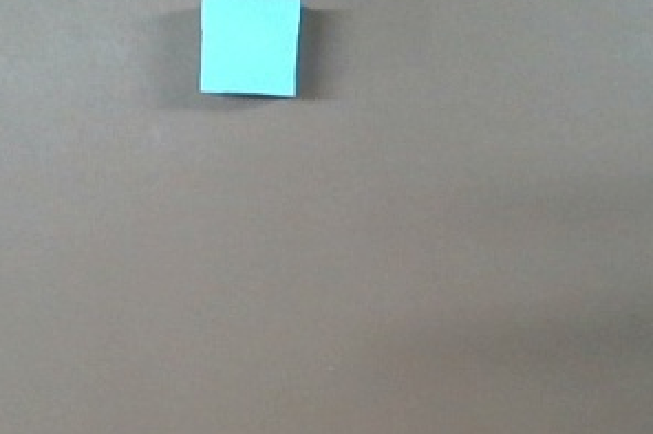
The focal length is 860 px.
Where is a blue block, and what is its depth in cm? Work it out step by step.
Pixel: (248, 31)
Edges: (202, 42), (297, 46)
Span in pixels = sqrt((297 - 202)^2 + (46 - 42)^2) = 95 px
Physical span ≈ 6.0 cm
Depth = focal length * physical span / span in pixels = 860 * 6.0 / 95 = 54.3 cm
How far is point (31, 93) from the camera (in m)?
0.595
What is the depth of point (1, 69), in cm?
59.2
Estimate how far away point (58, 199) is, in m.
0.612
